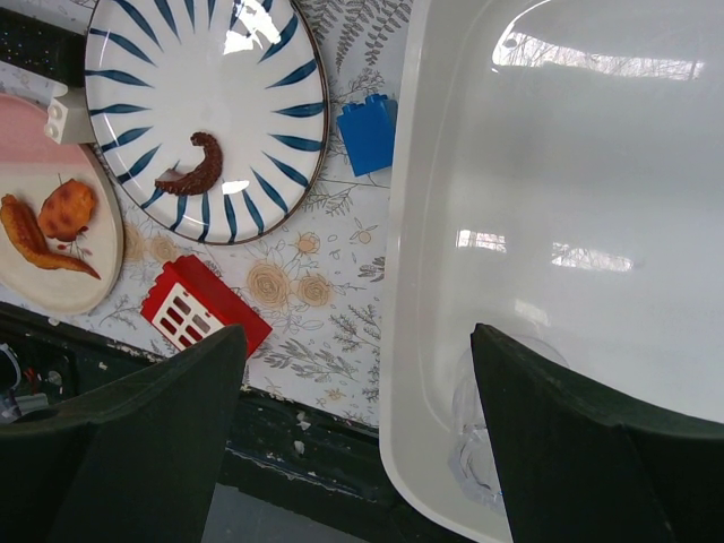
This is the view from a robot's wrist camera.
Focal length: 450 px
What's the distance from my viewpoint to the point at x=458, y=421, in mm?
266 mm
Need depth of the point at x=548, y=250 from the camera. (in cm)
28.5 cm
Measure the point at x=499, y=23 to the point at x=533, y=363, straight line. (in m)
0.220 m
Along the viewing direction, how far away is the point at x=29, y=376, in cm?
52.0 cm
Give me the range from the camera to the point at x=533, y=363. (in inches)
4.1 in
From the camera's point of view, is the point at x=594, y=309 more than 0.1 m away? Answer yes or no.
yes
